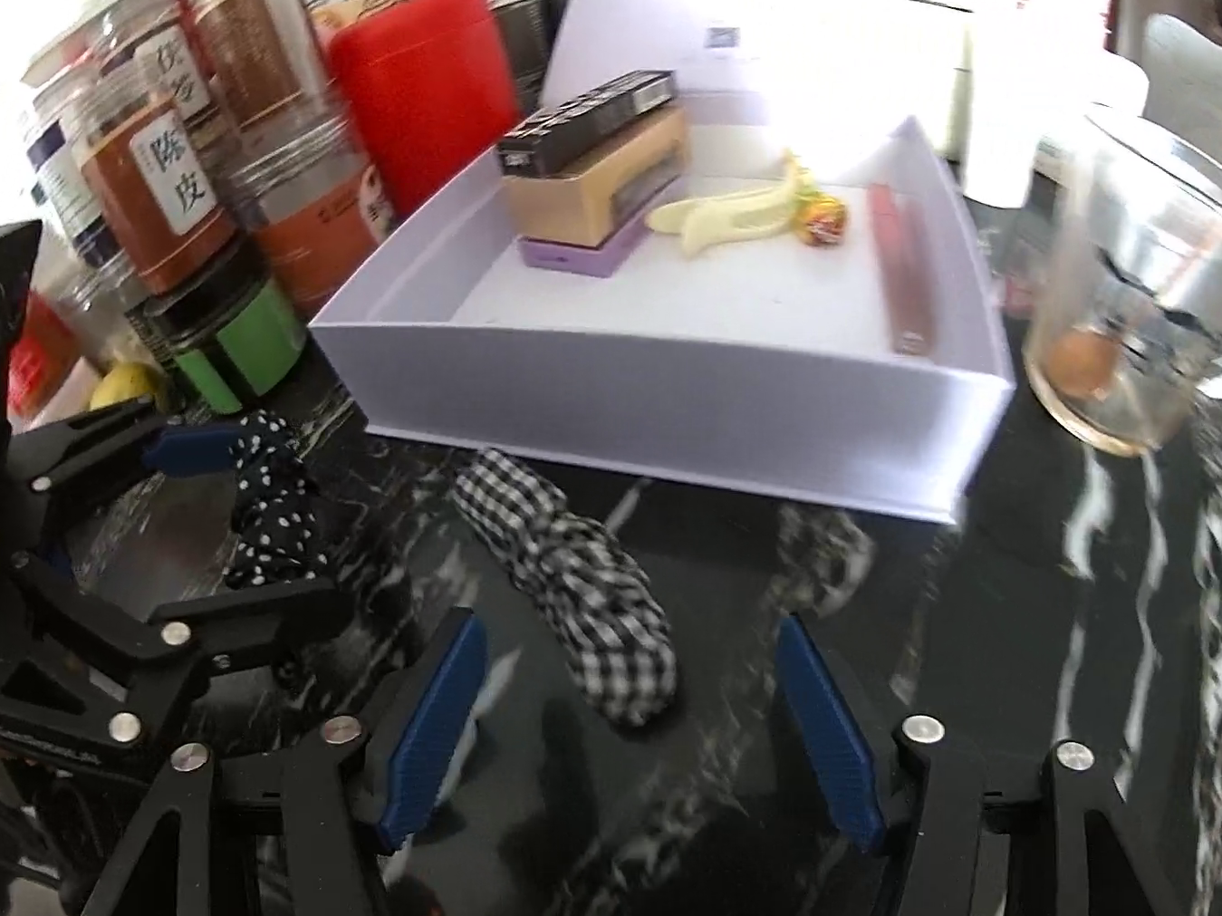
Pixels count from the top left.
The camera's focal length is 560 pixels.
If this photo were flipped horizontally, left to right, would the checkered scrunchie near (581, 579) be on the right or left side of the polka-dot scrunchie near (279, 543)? left
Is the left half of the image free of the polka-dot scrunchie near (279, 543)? no
